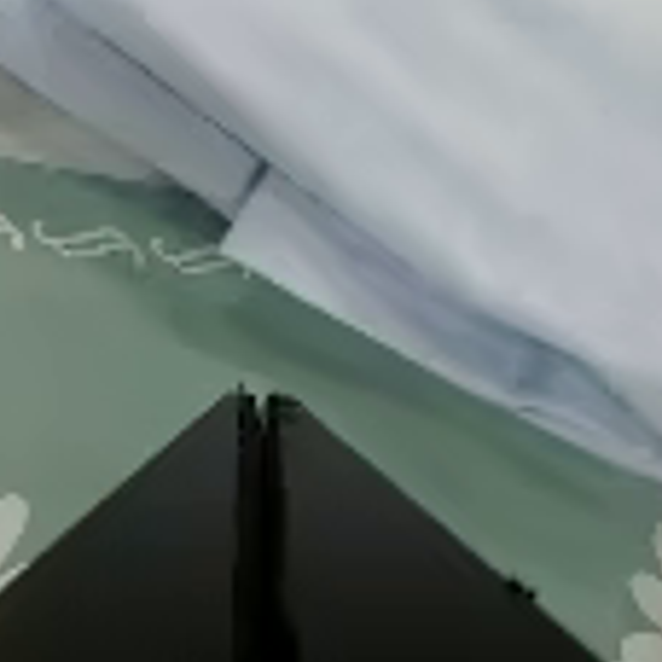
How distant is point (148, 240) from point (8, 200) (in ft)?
0.135

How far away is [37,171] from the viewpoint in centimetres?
36.0

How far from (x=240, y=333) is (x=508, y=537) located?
0.375 ft

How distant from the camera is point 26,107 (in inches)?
14.15

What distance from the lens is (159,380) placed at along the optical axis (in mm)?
376

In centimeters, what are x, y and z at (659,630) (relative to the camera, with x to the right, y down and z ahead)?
(10.9, 10.0, 47.8)

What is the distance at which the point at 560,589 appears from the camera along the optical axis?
1.489 feet

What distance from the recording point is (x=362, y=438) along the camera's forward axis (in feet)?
1.355

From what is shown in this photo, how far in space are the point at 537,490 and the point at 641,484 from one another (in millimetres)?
48

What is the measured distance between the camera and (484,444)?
442 millimetres

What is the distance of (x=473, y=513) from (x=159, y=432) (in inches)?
4.41

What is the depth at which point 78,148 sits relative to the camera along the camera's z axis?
1.205ft

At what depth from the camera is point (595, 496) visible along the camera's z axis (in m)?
0.467

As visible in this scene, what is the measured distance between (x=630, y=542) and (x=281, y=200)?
18.0 centimetres

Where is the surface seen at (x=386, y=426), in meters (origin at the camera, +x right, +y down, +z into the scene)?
(0.016, 0.028, 0.419)

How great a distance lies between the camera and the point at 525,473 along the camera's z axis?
0.450m

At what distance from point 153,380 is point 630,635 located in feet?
0.636

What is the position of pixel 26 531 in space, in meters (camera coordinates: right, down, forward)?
(-0.076, 0.050, 0.349)
